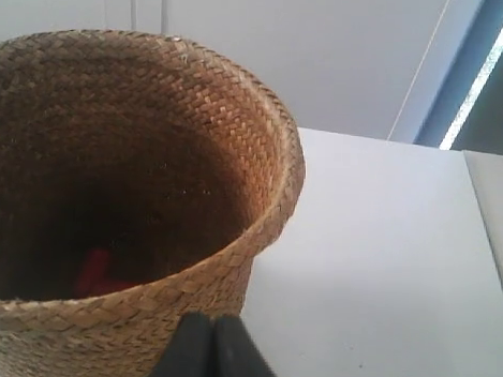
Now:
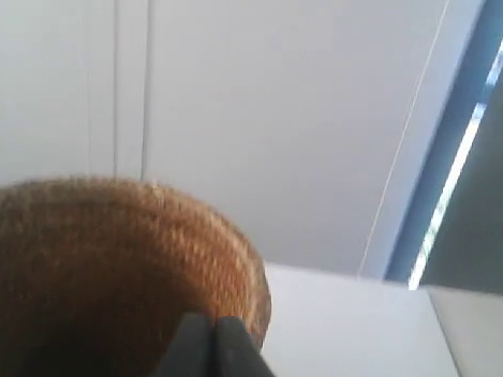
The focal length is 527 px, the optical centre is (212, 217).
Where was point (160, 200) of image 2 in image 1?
[183, 57]
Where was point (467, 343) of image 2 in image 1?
[500, 210]
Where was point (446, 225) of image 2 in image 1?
[492, 85]
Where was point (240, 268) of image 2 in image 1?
[272, 130]
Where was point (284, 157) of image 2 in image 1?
[320, 7]
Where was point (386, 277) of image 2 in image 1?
[418, 142]
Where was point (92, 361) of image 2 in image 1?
[117, 223]
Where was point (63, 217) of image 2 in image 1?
[78, 72]
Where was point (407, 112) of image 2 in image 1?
out of view
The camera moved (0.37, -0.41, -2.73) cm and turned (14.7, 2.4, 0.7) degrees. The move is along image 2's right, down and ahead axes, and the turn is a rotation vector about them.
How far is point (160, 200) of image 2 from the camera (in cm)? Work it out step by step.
Match in image 1: (183, 57)
Lens distortion: small
Without the rotation = (183, 57) rotated by (-14.7, -2.4, -0.7) degrees = (161, 197)
Parallax in y = 197 - 200 = -3 px, too small to triangulate
Depth ≈ 43.6 cm
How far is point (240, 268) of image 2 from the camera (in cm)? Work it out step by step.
Match in image 1: (272, 130)
Lens distortion: small
Without the rotation = (272, 130) rotated by (-14.7, -2.4, -0.7) degrees = (249, 266)
Parallax in x = 249 - 240 = 9 px, too small to triangulate
Depth ≈ 37.0 cm
